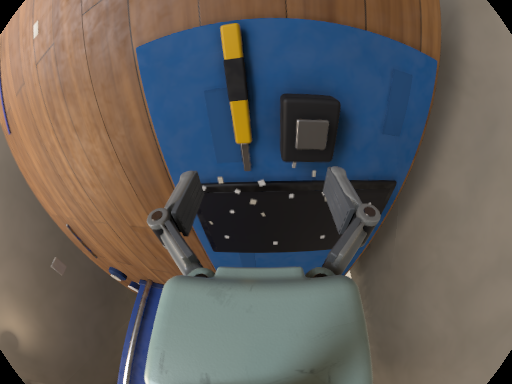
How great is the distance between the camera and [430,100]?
21.0cm

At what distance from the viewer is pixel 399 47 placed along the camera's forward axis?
16.4 cm

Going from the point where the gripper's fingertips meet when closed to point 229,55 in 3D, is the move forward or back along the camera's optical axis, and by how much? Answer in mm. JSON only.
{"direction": "forward", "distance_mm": 68}

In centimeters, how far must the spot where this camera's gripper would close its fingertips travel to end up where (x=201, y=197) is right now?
5.0

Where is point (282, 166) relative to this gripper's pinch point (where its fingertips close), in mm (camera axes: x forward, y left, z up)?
(206, -46, 40)

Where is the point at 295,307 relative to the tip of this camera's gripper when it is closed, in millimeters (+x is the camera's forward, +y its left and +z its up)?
(-91, -7, -43)

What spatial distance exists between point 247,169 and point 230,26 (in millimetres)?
249

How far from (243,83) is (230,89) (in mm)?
22

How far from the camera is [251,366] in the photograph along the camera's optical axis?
0.032 metres

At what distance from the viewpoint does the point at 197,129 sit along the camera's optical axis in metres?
0.296

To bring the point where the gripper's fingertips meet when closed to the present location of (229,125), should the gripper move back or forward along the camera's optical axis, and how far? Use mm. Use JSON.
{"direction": "forward", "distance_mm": 152}

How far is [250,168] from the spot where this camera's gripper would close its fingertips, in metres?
0.206

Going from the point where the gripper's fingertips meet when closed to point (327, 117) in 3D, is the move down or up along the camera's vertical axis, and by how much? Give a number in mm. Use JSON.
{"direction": "up", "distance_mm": 101}

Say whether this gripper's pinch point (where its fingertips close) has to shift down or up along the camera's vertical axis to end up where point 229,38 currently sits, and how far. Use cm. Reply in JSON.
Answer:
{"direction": "up", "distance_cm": 20.5}

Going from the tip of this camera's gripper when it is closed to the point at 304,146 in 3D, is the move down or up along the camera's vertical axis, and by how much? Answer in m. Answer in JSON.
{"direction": "up", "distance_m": 0.061}

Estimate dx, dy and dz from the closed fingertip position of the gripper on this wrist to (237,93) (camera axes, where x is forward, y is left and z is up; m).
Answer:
(0.106, 0.033, 0.138)

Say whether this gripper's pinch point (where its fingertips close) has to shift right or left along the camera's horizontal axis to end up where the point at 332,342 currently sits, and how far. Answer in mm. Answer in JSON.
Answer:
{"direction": "right", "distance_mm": 16}

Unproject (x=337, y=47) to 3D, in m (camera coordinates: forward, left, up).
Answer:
(0.192, -0.123, 0.218)

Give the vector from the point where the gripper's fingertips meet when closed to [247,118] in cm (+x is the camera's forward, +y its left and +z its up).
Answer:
(13.4, 1.8, 10.8)

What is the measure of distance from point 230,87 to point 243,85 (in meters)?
0.020
